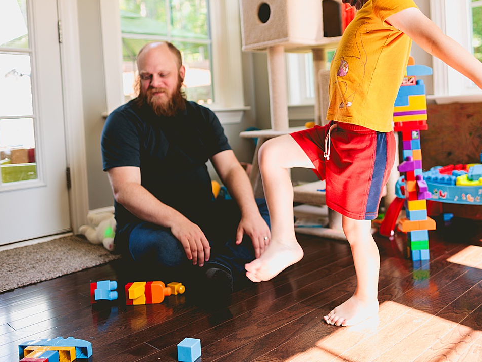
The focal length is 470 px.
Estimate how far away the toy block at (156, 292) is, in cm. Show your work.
Edge pixels: (145, 292), (171, 292)
Real size: about 8.4 cm
Size in the image = 171 - 145 = 26 px
Distance = focal length * real size / size in the image = 470 * 8.4 / 26 = 151.8 cm
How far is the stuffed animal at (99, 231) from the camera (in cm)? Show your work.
Edge pixels: (109, 212), (109, 251)
Real size: about 18.6 cm
Size in the image = 251 - 212 = 39 px
Distance = focal length * real size / size in the image = 470 * 18.6 / 39 = 224.2 cm
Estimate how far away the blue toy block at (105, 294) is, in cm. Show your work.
Edge pixels: (93, 294), (117, 293)
Real size: about 7.8 cm
Size in the image = sqrt((117 - 93)^2 + (294 - 293)^2) = 24 px
Distance = focal length * real size / size in the image = 470 * 7.8 / 24 = 152.8 cm
